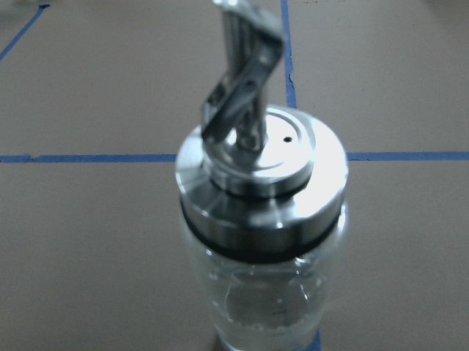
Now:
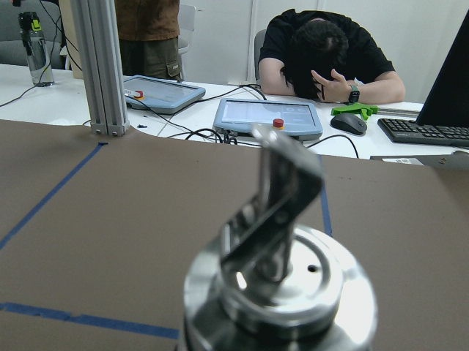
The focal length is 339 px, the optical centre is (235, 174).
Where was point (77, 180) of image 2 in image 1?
[22, 44]
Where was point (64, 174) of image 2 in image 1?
[8, 41]
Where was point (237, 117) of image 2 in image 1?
out of view
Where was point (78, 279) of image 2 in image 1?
[33, 129]
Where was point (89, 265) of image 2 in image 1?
[43, 116]
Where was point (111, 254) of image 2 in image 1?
[63, 104]
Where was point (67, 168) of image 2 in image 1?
[10, 35]
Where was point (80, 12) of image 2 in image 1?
out of view
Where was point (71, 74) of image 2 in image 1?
out of view
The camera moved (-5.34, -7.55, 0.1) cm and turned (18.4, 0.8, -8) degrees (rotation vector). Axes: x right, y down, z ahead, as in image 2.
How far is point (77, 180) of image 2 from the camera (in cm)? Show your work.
Match in image 1: (22, 44)
Lens distortion: small
Without the rotation = (22, 44) rotated by (-18.4, -0.8, 8) degrees = (44, 132)
Disparity in y = 132 - 180 = -48 px
Pixels from centre = 132 - 174 = -42 px
Depth = (focal length · move down - pixels from centre · move ahead) / disparity = (339 · (-7.55) - (-42) · 0.1) / (-48) = (-2559.45 - (-4.2)) / (-48) = -2555.25 / (-48) = 53.2 cm
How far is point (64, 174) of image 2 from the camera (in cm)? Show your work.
Match in image 1: (8, 41)
Lens distortion: small
Without the rotation = (8, 41) rotated by (-18.4, -0.8, 8) degrees = (32, 127)
Disparity in y = 127 - 174 = -47 px
Pixels from centre = 127 - 174 = -47 px
Depth = (focal length · move down - pixels from centre · move ahead) / disparity = (339 · (-7.55) - (-47) · 0.1) / (-47) = (-2559.45 - (-4.7)) / (-47) = -2554.75 / (-47) = 54.4 cm
